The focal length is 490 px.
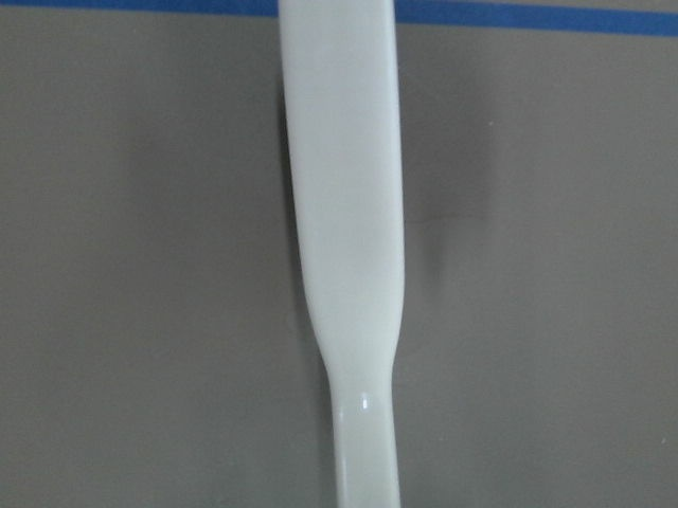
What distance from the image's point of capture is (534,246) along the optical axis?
241 millimetres

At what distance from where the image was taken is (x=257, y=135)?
0.226 m

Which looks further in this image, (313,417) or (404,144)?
(313,417)

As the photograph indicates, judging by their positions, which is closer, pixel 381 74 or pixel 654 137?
pixel 381 74

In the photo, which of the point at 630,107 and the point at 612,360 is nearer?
the point at 630,107

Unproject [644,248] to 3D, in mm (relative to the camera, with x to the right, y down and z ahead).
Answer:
(152, -2, 244)

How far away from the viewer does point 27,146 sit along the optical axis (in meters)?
0.222

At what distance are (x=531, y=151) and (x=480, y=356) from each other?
4.11 inches

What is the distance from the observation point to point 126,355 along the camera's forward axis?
244 mm

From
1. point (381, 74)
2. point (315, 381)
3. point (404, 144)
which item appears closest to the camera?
point (381, 74)

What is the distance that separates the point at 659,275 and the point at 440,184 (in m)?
0.123

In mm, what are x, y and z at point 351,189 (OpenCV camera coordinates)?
(4, -23, 180)

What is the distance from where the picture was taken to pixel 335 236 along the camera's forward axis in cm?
18.3

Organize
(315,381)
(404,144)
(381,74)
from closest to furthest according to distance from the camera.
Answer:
(381,74), (404,144), (315,381)

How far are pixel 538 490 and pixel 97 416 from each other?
23.8 cm

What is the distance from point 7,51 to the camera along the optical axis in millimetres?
213

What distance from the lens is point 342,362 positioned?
19.4cm

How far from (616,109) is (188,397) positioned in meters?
0.252

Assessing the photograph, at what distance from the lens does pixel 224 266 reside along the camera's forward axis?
0.778 feet

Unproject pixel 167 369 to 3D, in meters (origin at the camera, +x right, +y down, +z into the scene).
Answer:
(-0.087, 0.059, 0.246)

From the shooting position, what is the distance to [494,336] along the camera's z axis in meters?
0.249

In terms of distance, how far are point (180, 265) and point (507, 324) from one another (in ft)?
0.542

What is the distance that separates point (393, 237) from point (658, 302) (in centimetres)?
15.9
